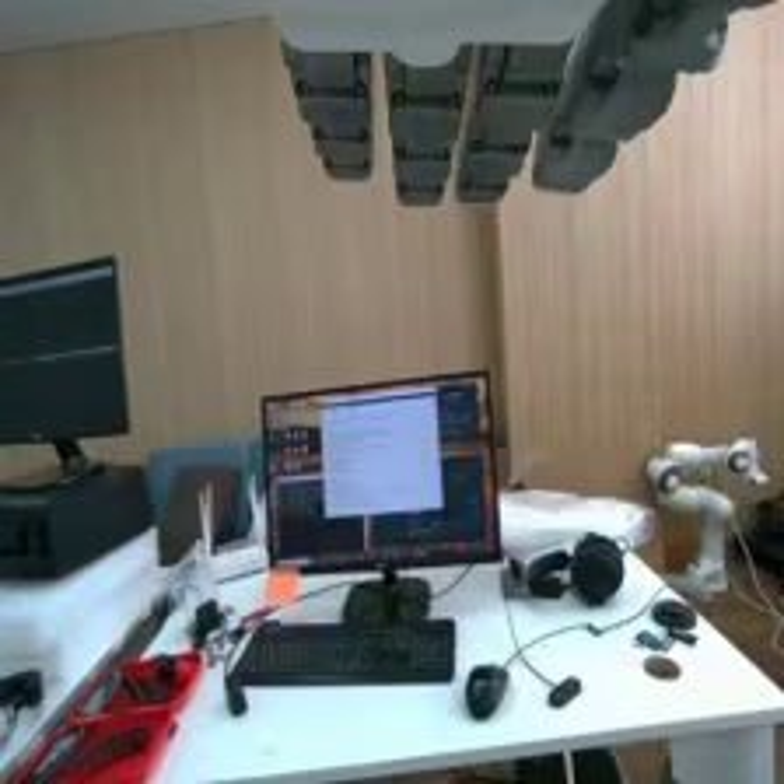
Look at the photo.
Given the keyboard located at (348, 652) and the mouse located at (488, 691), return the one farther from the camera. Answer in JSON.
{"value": "keyboard"}

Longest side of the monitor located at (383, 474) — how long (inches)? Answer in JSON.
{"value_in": 20.5}

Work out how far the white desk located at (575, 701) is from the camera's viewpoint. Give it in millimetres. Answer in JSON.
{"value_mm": 789}

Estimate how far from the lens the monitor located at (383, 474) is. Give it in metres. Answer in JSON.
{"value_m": 1.099}

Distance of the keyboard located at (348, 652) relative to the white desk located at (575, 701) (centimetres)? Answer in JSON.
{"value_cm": 42.6}

